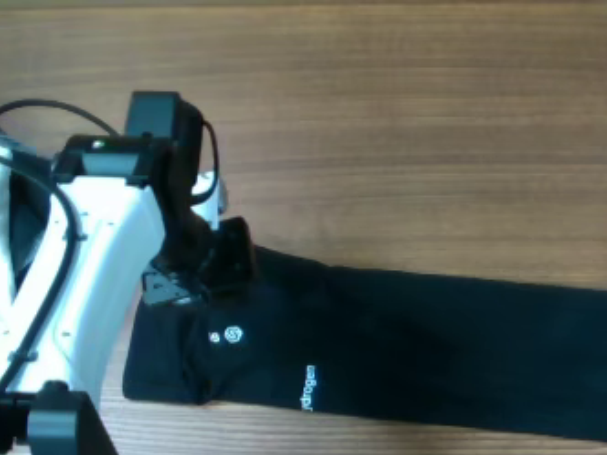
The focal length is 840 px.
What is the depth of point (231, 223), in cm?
75.5
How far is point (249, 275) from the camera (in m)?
0.737
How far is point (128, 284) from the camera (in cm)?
54.8
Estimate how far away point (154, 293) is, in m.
0.744
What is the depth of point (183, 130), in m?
0.676
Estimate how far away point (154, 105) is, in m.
0.657
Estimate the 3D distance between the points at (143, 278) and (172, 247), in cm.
10.0
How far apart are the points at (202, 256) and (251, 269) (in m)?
0.050
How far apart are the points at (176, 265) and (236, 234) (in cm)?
7.3
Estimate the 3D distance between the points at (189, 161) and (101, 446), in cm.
29.6
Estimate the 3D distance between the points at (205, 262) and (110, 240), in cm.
19.0
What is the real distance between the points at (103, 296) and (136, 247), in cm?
5.7
